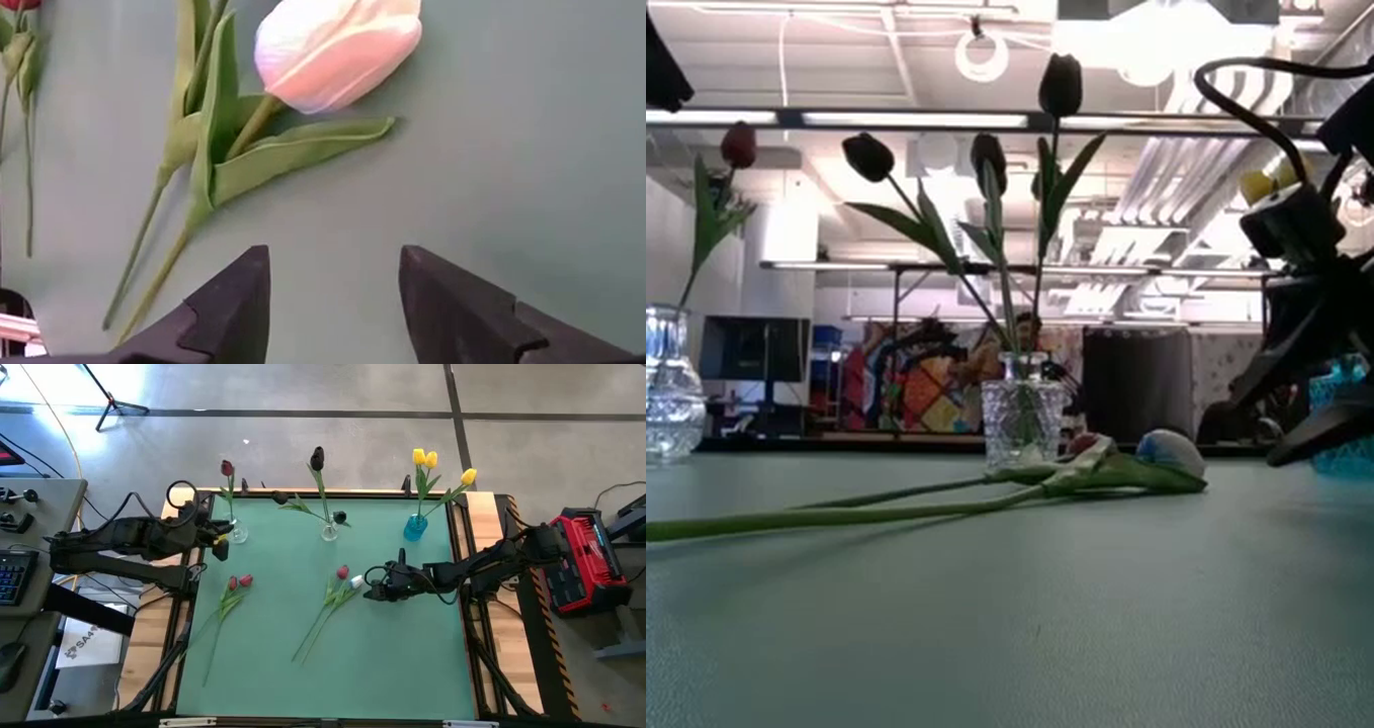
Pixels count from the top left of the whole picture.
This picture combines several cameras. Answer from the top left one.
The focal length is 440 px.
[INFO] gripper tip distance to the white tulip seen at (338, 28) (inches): 2.3
